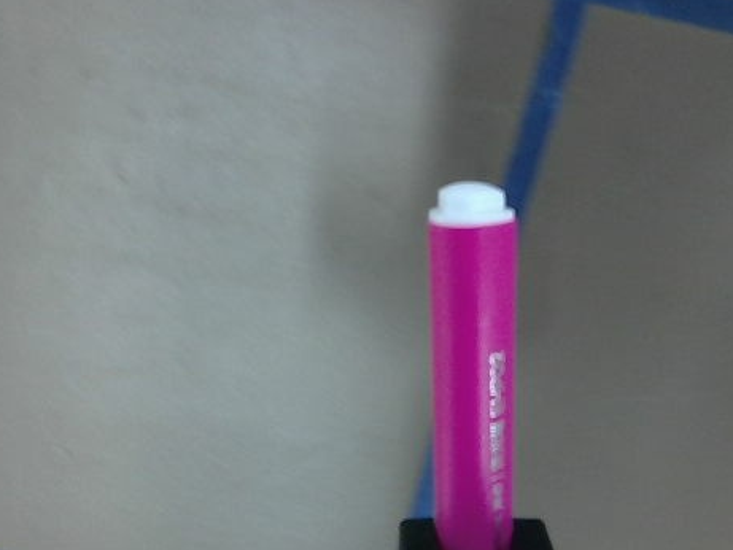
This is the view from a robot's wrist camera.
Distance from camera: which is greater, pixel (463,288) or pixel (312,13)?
Pixel (312,13).
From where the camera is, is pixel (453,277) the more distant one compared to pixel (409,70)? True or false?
False.
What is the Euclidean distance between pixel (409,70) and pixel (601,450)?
5.7 inches.
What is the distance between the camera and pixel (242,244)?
9.1 inches.
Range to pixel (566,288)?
9.2 inches.
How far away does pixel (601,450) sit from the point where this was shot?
9.9 inches.
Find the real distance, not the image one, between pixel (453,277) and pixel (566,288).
4.4 inches.
